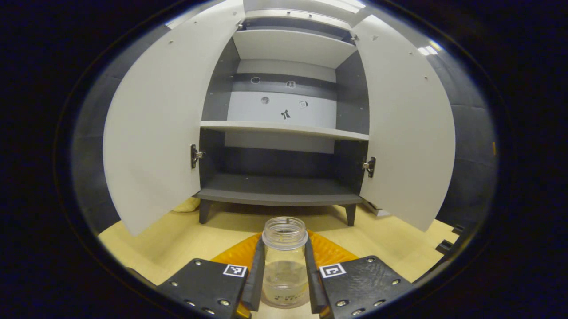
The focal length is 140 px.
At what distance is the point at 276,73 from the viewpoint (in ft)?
1.86

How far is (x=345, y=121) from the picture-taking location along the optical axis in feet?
1.78

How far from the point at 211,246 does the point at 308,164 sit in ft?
1.72

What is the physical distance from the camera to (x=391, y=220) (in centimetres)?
42.3

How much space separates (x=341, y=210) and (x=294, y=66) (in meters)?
0.81

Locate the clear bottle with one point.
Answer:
(285, 265)

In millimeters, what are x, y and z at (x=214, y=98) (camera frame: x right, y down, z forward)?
(-237, -249, 402)

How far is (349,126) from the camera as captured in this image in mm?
508

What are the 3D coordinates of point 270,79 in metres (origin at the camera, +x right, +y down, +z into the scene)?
(-0.066, -0.454, 0.571)

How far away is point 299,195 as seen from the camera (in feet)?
1.35

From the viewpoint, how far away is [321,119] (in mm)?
633

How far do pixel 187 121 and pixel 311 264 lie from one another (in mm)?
352

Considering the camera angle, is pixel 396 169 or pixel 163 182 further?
pixel 396 169

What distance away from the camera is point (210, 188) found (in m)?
0.39

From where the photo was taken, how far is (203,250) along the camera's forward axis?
256mm

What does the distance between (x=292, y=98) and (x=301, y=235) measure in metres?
0.64

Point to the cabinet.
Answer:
(284, 133)

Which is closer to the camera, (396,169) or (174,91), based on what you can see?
(174,91)

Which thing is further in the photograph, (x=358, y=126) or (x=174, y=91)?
(x=358, y=126)

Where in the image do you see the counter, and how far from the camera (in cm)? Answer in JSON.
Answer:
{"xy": [177, 239], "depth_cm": 25.7}
